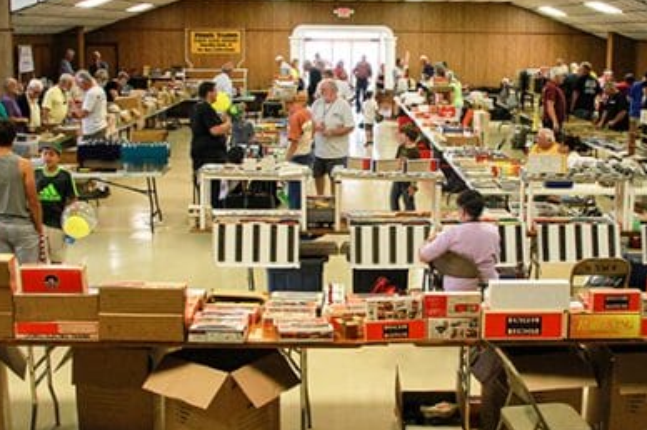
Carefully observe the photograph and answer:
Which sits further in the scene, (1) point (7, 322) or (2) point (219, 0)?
(2) point (219, 0)

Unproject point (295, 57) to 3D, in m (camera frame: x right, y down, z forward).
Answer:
(-0.74, -4.32, 25.66)

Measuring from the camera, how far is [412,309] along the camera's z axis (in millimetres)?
5059

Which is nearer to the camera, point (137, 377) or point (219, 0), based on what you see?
point (137, 377)

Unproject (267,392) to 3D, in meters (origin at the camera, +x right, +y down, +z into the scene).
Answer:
(-0.28, 0.91, 4.81)

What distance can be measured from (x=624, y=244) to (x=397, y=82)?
13.3m

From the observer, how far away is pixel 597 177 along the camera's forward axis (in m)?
7.88

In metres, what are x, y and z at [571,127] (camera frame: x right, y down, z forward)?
(3.67, -1.30, 13.67)

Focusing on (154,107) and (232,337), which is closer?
(232,337)

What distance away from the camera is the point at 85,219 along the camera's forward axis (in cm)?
903

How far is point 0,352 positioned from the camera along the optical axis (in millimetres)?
5157

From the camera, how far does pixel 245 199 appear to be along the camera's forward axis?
27.1ft

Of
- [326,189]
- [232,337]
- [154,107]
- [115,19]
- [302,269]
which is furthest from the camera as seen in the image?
[115,19]

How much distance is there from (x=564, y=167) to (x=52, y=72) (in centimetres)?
1656

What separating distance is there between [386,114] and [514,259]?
12.6 meters

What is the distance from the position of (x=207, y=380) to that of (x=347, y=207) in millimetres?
6877

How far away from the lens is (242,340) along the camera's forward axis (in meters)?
4.93

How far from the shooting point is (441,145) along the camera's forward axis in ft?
36.1

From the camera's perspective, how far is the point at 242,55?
25584 mm

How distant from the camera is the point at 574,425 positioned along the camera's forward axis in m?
4.48

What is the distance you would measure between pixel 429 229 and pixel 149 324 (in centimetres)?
269

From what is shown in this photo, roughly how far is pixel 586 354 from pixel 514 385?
718mm

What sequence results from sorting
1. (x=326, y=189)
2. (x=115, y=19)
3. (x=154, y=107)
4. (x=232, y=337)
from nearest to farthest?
(x=232, y=337)
(x=326, y=189)
(x=154, y=107)
(x=115, y=19)
